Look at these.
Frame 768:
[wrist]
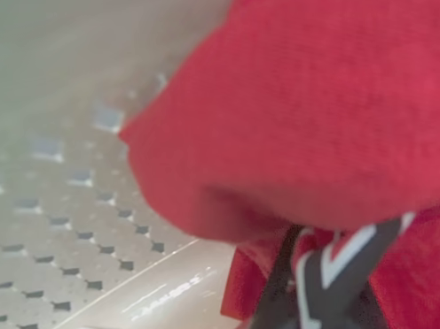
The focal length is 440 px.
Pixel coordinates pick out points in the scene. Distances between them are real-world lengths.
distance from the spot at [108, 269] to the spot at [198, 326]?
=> ~1.8 inches
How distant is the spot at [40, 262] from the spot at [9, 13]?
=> 3.1 inches or so.
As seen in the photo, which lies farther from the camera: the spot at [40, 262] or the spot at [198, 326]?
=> The spot at [198, 326] lies farther out.
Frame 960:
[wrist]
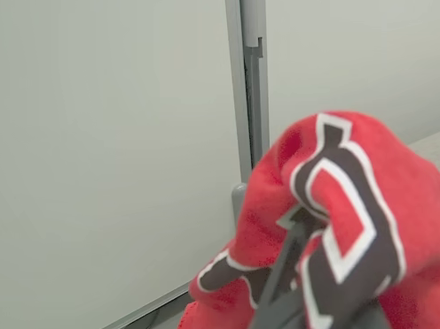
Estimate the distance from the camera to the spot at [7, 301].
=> Somewhere near 26.5 inches.
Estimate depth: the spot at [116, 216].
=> Roughly 28.4 inches.
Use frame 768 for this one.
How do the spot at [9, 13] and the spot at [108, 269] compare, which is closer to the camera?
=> That's the spot at [9, 13].
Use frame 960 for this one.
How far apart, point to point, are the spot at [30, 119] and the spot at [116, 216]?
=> ~7.4 inches
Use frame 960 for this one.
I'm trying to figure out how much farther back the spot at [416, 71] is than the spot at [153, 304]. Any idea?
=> Estimated 8.4 inches.
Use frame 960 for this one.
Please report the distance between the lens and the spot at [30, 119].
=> Somewhere near 24.2 inches.
